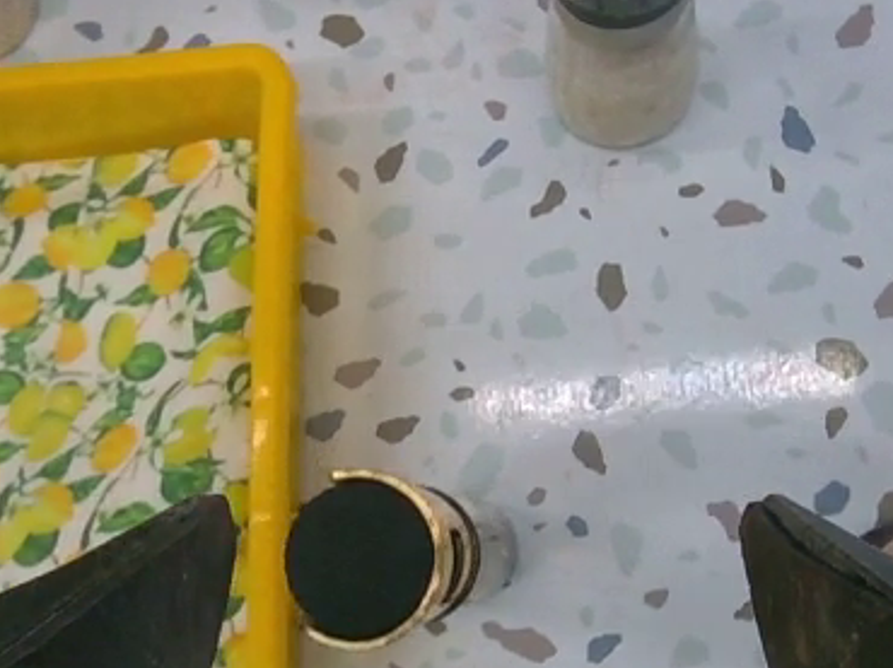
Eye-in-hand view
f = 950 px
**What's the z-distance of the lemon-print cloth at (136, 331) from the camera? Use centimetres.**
39.5

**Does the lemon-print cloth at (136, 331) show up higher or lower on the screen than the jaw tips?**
higher

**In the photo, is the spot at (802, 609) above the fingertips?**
no

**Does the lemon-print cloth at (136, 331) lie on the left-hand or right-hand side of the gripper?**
left

